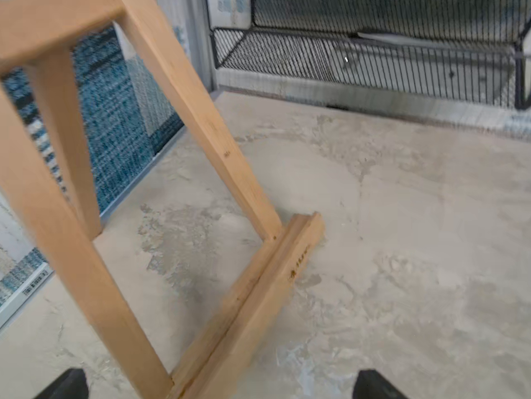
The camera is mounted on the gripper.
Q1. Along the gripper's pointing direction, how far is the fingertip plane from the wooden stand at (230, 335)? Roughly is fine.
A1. It's 7 cm.

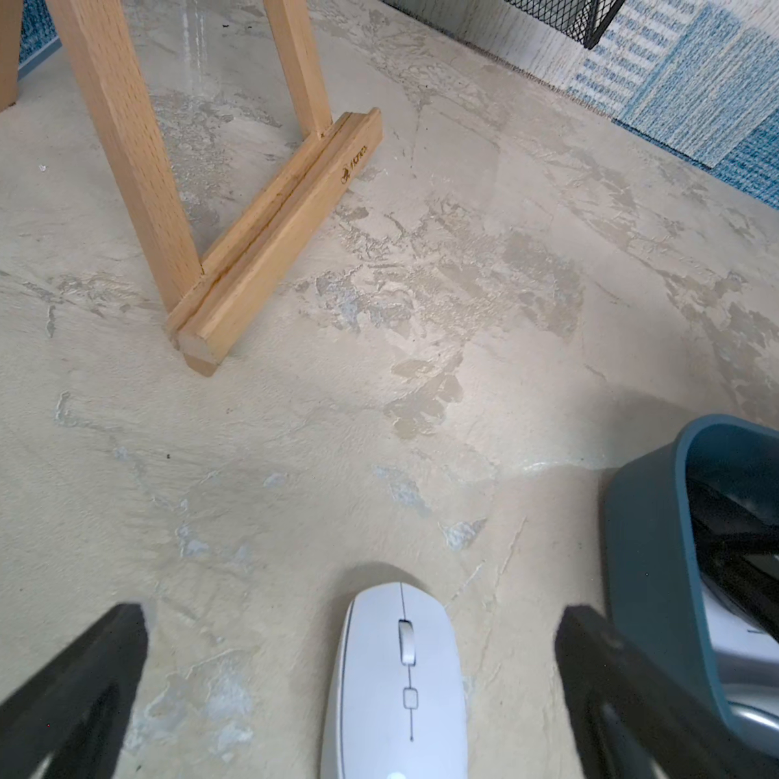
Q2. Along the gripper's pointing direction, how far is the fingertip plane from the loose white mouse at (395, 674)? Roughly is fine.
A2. It's 5 cm.

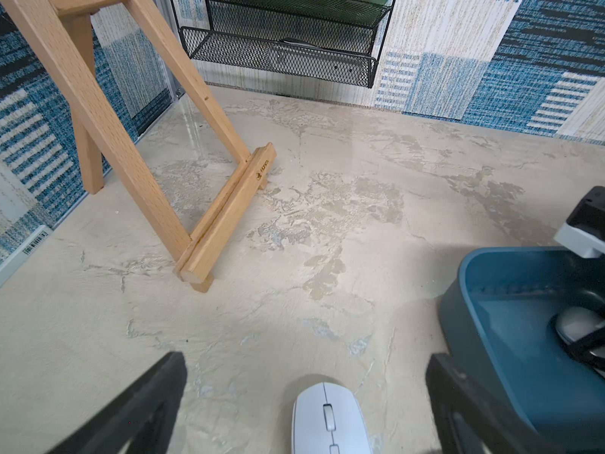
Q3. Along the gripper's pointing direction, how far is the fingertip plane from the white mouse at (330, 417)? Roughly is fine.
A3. It's 4 cm.

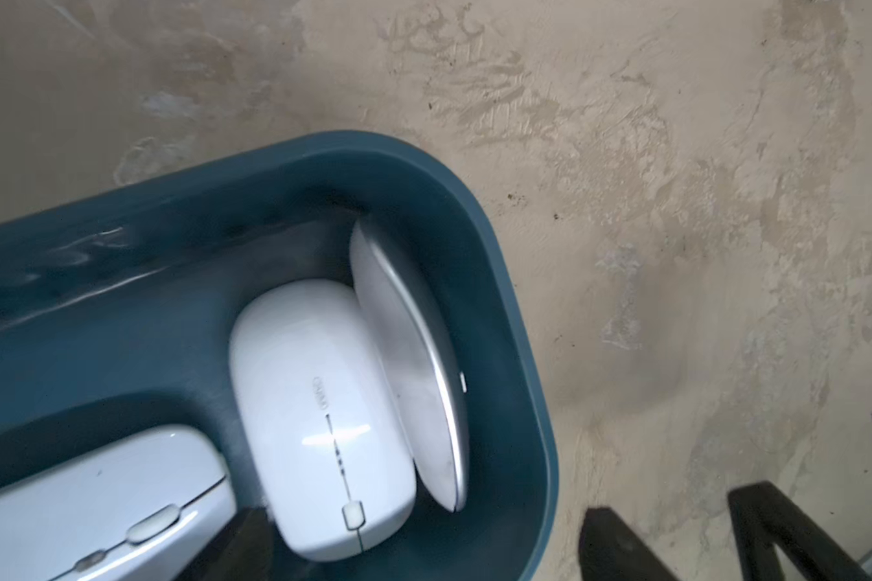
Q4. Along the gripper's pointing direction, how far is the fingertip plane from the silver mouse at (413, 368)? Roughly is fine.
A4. It's 6 cm.

